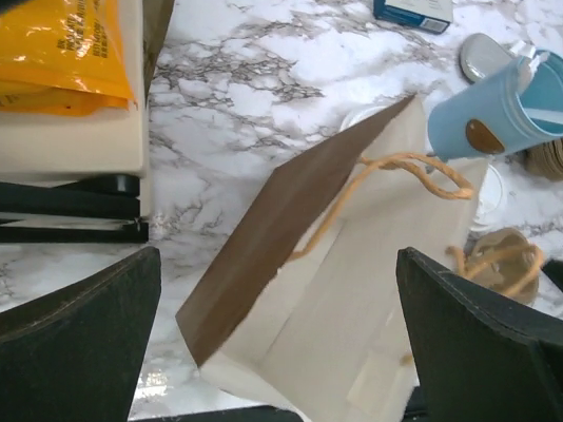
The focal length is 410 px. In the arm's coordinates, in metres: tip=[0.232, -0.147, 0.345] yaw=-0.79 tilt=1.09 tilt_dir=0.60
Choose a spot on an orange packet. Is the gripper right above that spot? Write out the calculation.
Orange packet: pixel (41, 31)
Spot straight below the gripper: (195, 272)
Error right in the picture ≈ -0.097 m
Error up in the picture ≈ 0.101 m
Picture right, in the arm's axes = (cos(yaw), sin(yaw)) = (cos(-0.79), sin(-0.79)) = (0.704, -0.710)
Picture up, in the arm's axes = (-sin(yaw), cos(yaw)) = (0.710, 0.704)
Move = error right × picture right + error up × picture up = -0.097 × (0.704, -0.710) + 0.101 × (0.710, 0.704) = (0.003, 0.140) m
Goal = tip + move = (0.232, -0.147) + (0.003, 0.140) = (0.235, -0.007) m
Length of the move = √(0.003² + 0.140²) = 0.140 m
Lined up (within 0.02 m)? 0.140 ≥ 0.02, so no
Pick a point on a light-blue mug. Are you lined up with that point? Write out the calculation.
Light-blue mug: pixel (505, 104)
Spot straight below the gripper: (195, 272)
Error right in the picture ≈ 0.318 m
Error up in the picture ≈ 0.185 m
Picture right, in the arm's axes = (cos(yaw), sin(yaw)) = (cos(-0.79), sin(-0.79)) = (0.704, -0.710)
Picture up, in the arm's axes = (-sin(yaw), cos(yaw)) = (0.710, 0.704)
Move = error right × picture right + error up × picture up = 0.318 × (0.704, -0.710) + 0.185 × (0.710, 0.704) = (0.355, -0.096) m
Goal = tip + move = (0.232, -0.147) + (0.355, -0.096) = (0.587, -0.243) m
Length of the move = √(0.355² + (-0.096)²) = 0.368 m
Lined up (within 0.02 m)? 0.368 ≥ 0.02, so no
